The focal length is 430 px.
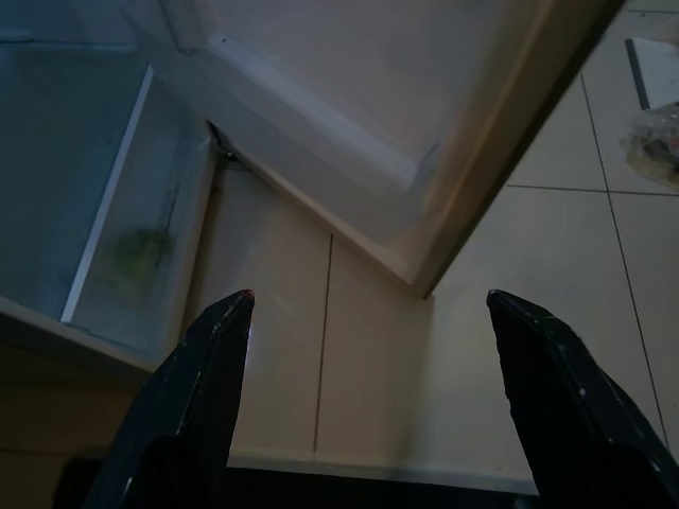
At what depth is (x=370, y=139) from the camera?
31.5cm

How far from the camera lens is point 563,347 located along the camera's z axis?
3.09 inches

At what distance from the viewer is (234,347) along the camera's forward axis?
9.2cm

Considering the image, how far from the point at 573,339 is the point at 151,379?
77 mm

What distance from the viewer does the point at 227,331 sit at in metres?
0.086

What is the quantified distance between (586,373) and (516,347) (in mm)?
21

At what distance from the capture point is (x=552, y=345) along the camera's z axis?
7.9cm

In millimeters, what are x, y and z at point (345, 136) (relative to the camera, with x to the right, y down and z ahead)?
(1, -87, 320)

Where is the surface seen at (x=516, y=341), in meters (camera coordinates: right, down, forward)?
(0.038, 0.019, 0.094)

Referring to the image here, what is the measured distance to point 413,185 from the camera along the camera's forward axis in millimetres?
307

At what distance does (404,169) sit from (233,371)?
24.2 cm

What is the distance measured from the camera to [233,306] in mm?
93

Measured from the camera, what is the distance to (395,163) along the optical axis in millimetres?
309

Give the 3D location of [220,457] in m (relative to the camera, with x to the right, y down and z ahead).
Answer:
(-0.023, 0.038, 0.080)

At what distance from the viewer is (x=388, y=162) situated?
0.311 m
